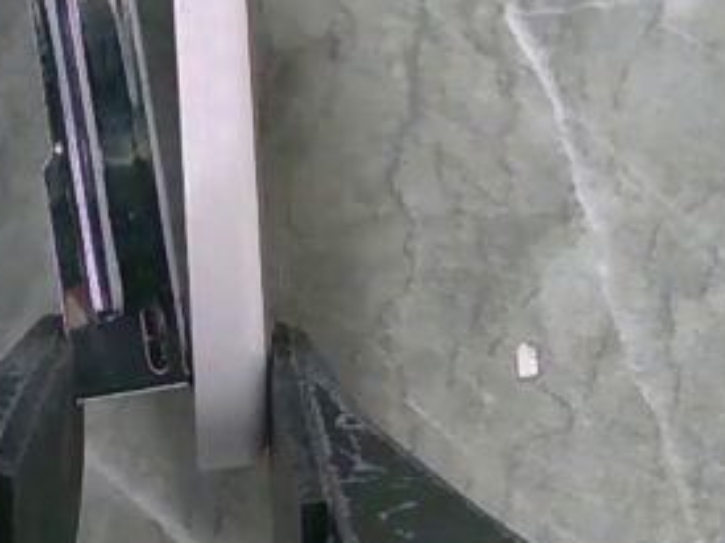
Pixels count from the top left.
> What's the camera's distance to the surface at x=465, y=438?
A. 0.095 m B. 0.155 m
B
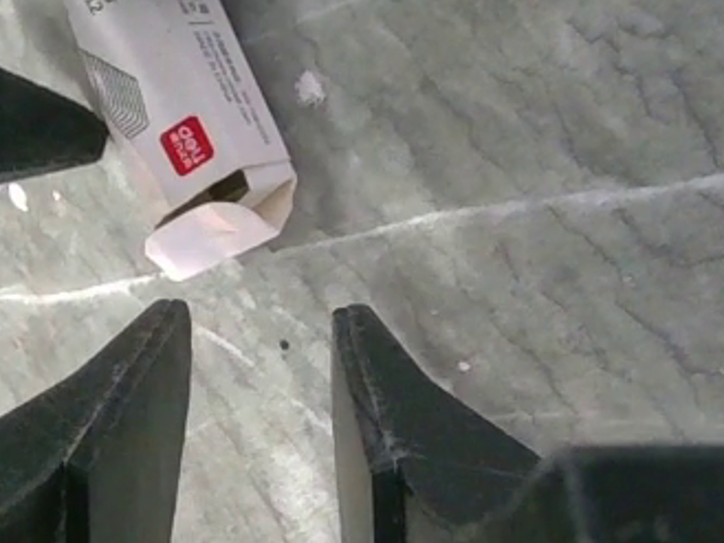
> What's the camera's distance to the surface at x=265, y=370?
A. 0.127 m B. 0.191 m
B
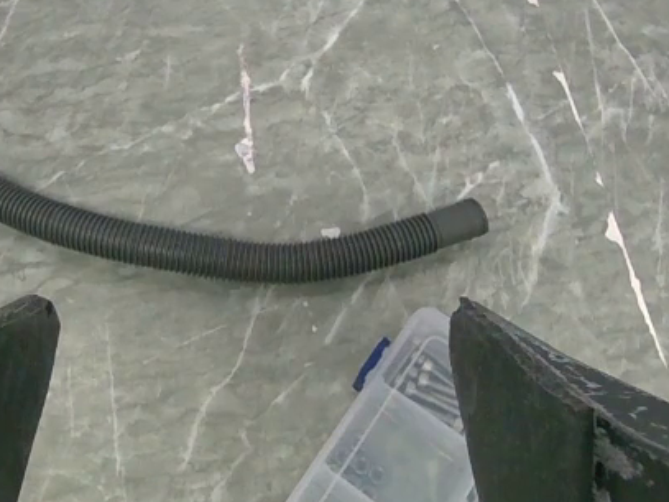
> What's the camera's distance to the surface at x=168, y=361?
A. 0.395 m B. 0.611 m
A
